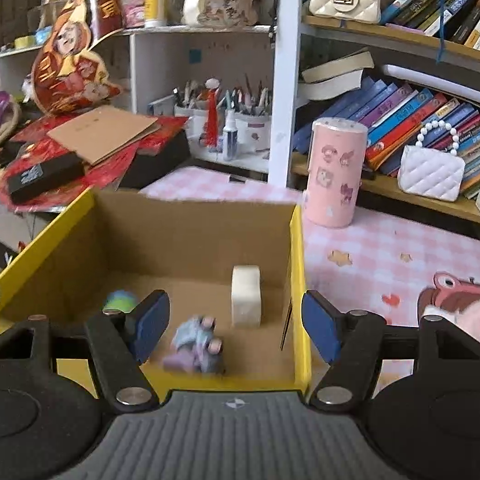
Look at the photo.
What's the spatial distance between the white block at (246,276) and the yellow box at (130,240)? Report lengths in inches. Around 5.8 inches, point to point.
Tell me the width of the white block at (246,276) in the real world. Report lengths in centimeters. 2.9 centimeters, roughly.
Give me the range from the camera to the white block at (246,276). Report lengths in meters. I'd say 0.371 meters.
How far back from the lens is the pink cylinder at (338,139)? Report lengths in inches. I'd say 18.9 inches.
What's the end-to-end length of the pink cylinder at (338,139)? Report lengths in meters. Somewhere around 0.175 meters.
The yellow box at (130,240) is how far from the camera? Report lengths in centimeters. Roughly 40.2 centimeters.
